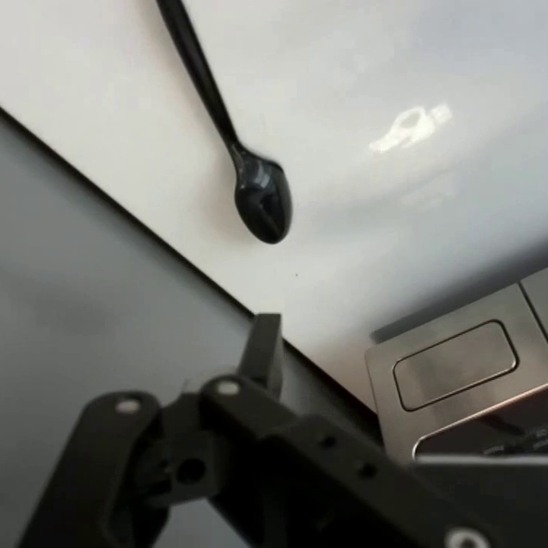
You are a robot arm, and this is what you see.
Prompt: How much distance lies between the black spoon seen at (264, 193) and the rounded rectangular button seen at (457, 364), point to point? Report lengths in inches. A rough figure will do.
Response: Close to 5 in.

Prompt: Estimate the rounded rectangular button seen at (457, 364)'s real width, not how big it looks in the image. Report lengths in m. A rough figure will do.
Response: 0.03 m wide.

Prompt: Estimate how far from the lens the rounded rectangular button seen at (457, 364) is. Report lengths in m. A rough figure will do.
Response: 0.30 m or so.

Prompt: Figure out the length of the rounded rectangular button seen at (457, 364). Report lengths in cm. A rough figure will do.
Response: Estimated 6 cm.

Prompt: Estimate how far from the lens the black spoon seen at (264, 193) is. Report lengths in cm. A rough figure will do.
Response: Somewhere near 25 cm.

